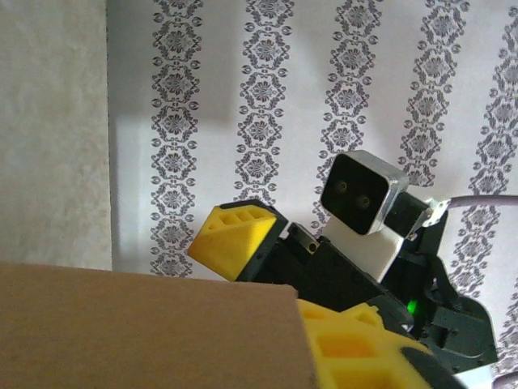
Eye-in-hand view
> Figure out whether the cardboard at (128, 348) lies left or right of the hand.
left
